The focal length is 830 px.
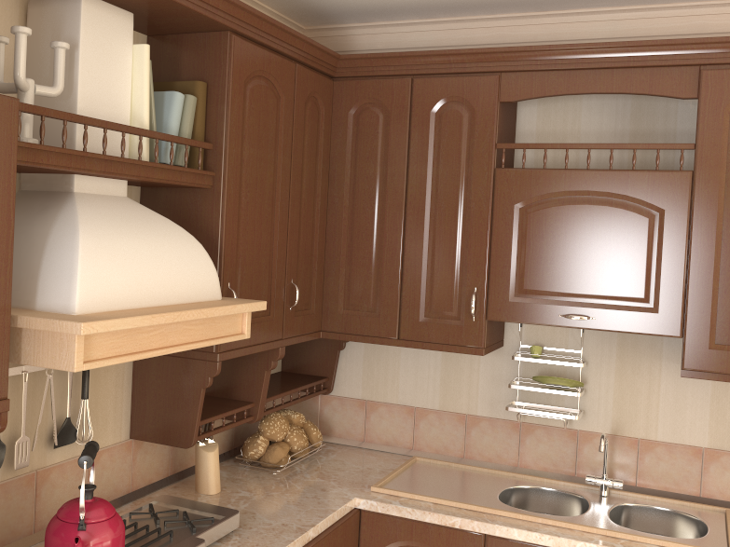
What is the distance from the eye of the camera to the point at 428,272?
113 inches

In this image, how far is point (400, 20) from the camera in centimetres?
315

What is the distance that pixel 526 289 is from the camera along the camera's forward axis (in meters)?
2.75

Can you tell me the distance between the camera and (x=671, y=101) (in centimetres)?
285

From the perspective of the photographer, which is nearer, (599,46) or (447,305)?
(599,46)

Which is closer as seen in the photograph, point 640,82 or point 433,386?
point 640,82

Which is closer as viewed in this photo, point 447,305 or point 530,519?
point 530,519

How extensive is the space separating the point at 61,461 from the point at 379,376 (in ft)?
4.52

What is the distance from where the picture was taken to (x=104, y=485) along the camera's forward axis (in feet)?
7.83

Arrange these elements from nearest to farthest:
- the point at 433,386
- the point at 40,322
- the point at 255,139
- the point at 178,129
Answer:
the point at 40,322
the point at 178,129
the point at 255,139
the point at 433,386

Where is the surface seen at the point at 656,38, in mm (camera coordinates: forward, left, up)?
(2853, -992, 800)

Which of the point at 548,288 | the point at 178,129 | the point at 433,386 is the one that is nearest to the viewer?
the point at 178,129

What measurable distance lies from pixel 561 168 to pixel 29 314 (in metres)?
1.97

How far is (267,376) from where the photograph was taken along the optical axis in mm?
2762

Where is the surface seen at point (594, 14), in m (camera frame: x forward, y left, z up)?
(2.91, -0.80, 0.90)

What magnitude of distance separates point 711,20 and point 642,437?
55.9 inches

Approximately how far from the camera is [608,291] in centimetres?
265

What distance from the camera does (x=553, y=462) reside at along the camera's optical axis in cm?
302

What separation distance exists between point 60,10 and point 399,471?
188cm

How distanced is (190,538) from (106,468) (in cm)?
45

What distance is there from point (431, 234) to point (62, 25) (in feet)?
4.62

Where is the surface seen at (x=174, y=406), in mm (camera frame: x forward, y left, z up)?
(2426, 562, -394)

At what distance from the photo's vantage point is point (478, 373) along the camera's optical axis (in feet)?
10.2
